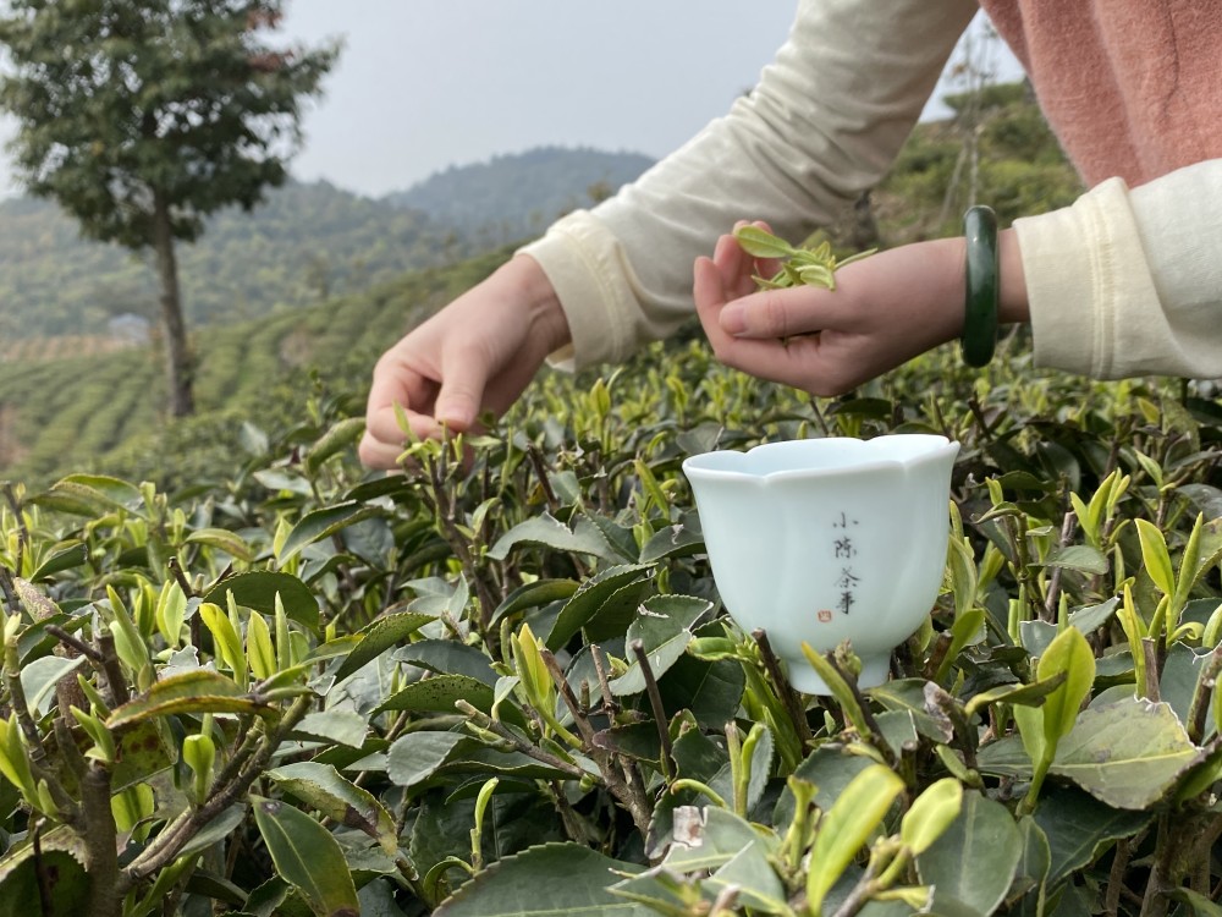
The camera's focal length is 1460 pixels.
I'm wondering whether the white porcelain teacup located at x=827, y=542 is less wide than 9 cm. yes
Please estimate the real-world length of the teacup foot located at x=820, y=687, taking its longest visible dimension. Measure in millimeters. 28 mm
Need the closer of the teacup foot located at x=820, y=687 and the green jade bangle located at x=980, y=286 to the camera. the teacup foot
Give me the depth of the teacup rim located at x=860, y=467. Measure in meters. 0.380 m
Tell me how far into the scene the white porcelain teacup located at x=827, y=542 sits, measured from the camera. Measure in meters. 0.387 m
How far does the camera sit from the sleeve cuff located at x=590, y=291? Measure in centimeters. 84.3 cm
